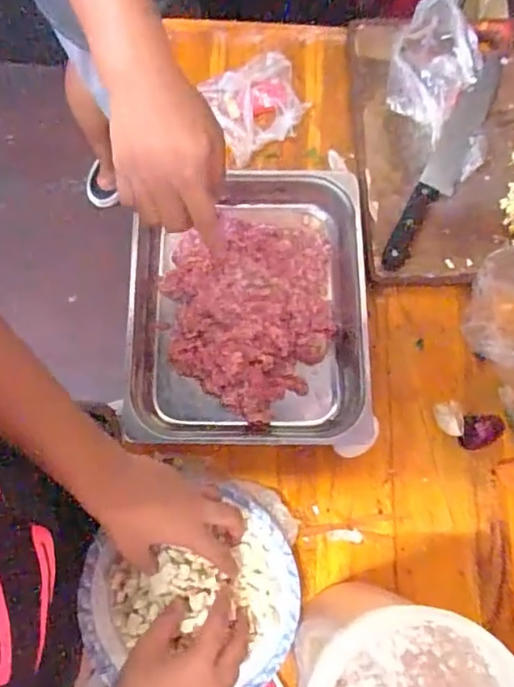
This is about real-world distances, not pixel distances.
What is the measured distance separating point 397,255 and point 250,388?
23.8 cm

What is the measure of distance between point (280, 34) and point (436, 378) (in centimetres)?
49.4

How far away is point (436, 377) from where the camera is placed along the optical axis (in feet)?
2.067

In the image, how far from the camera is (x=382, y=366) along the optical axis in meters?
0.632

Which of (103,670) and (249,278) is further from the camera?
(249,278)

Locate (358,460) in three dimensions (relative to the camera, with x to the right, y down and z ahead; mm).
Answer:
(112, 130, 601)

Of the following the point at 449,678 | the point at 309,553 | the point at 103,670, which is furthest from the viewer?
the point at 309,553

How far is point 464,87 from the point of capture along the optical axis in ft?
2.277

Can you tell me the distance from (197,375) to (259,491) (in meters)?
0.144

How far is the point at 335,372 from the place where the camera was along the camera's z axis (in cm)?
62.2

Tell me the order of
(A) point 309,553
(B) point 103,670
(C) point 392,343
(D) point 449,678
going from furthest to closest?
(C) point 392,343
(A) point 309,553
(B) point 103,670
(D) point 449,678

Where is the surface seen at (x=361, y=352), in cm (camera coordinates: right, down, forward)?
(11.8, 1.1, 62.1)

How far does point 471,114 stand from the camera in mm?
687

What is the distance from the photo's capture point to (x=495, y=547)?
59.2 cm

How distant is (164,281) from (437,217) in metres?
0.335

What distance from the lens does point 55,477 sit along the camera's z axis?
0.440 m

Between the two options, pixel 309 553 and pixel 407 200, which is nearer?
pixel 309 553

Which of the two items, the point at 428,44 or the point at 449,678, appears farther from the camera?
the point at 428,44

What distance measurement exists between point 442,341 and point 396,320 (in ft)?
0.191

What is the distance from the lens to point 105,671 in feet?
1.658

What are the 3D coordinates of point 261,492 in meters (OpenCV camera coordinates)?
(0.005, 0.162, 0.580)

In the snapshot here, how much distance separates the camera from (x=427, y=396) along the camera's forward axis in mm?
624

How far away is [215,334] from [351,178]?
0.792 feet
